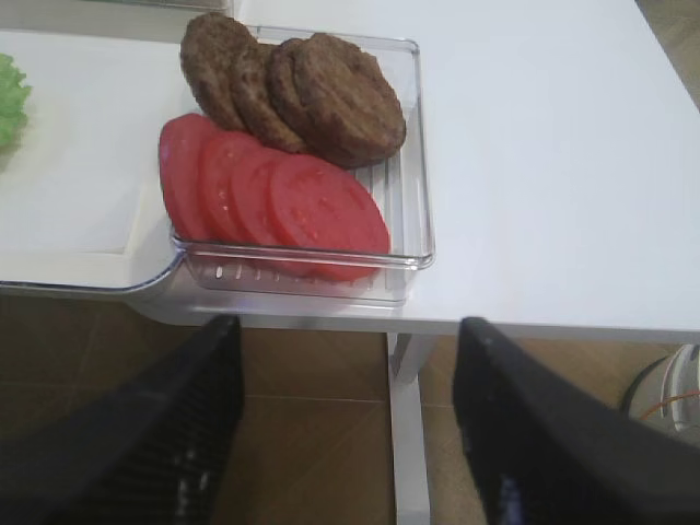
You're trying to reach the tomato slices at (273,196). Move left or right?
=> left
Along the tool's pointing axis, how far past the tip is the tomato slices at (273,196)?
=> 16.4 centimetres
